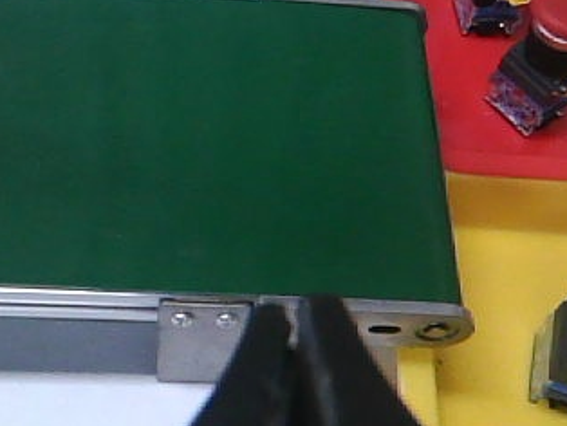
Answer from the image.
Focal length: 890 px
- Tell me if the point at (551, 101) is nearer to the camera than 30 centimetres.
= no
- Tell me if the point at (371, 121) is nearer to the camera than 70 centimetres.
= yes
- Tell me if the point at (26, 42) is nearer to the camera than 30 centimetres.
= no
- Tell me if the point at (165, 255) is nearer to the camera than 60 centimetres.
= yes
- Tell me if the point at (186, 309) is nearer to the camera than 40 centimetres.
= yes
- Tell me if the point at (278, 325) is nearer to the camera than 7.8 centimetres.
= no
